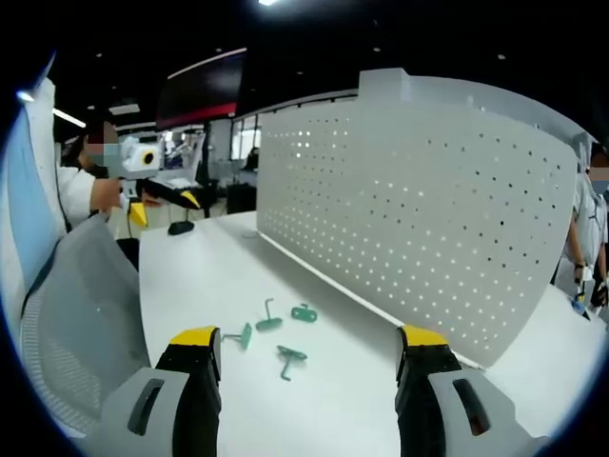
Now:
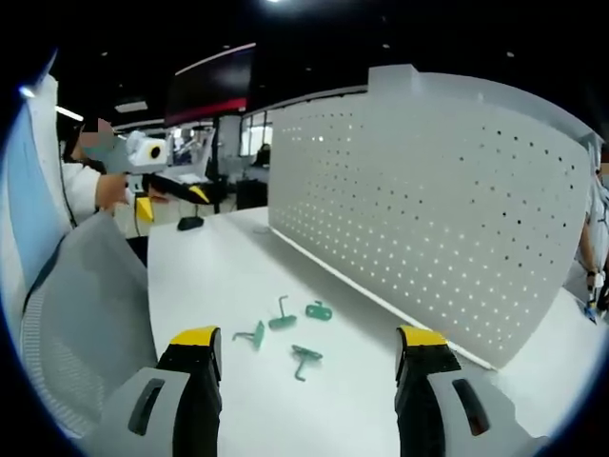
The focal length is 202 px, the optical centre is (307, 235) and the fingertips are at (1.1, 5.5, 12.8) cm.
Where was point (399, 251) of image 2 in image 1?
[382, 254]
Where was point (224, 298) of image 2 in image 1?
[213, 301]
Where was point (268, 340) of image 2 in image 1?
[255, 341]
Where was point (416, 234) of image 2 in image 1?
[398, 237]
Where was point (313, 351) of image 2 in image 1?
[298, 352]
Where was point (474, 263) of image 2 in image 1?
[456, 264]
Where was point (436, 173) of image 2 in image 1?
[419, 177]
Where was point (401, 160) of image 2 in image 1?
[385, 165]
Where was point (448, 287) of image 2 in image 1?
[431, 288]
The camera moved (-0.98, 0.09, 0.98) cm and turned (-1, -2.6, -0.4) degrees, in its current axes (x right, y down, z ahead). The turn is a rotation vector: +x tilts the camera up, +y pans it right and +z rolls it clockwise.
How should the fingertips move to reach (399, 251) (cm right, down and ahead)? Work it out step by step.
Match in image 1: (382, 254)
Lens distortion: small
Without the rotation = (382, 254) rotated by (1, 2.6, 0.4) degrees = (392, 251)
Parallax in x = 392 − 399 = -7 px, too small to triangulate
Estimated depth ≈ 30.8 cm
Right of the camera ≈ 15.0 cm
Down from the camera ≈ 2.7 cm
Offset = (right, down, depth) − fingertips = (15.0, 2.7, 30.8) − (1.1, 5.5, 12.8) = (13.9, -2.8, 18.0) cm
Between the fingers? no
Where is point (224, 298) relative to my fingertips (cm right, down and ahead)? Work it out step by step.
Match in image 1: (213, 301)
Lens distortion: too large to triangulate
Estimated depth ≈ 32.9 cm
Right of the camera ≈ -15.1 cm
Down from the camera ≈ 11.3 cm
Offset = (right, down, depth) − fingertips = (-15.1, 11.3, 32.9) − (1.1, 5.5, 12.8) = (-16.2, 5.8, 20.1) cm
Between the fingers? no
